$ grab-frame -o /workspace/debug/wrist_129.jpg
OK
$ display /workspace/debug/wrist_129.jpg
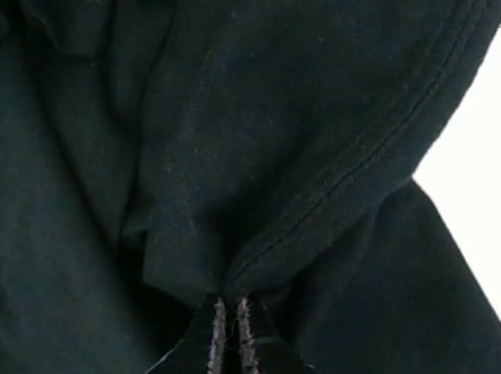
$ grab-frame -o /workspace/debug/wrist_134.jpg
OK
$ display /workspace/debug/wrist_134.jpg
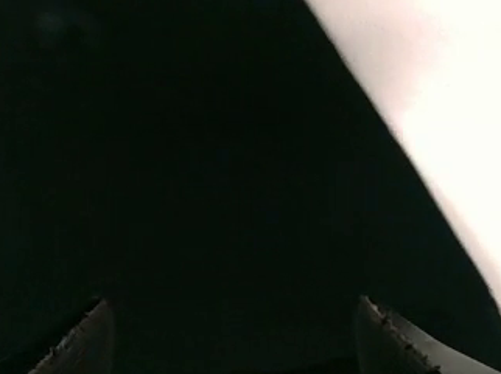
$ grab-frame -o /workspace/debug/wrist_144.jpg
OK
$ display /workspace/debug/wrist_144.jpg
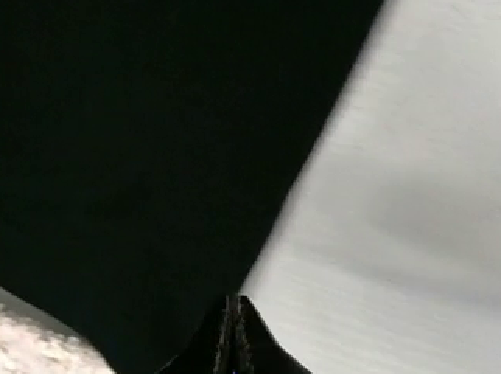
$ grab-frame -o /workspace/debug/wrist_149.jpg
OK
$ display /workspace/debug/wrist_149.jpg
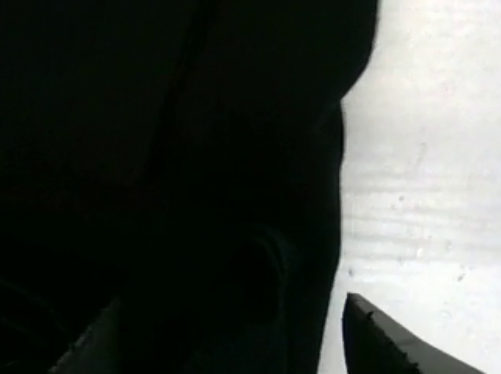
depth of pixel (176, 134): 16.0 cm
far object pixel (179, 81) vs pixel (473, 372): pixel (179, 81)
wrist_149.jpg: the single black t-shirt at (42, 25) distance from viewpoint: 14.8 cm
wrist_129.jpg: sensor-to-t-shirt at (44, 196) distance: 16.6 cm
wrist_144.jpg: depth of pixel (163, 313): 22.9 cm
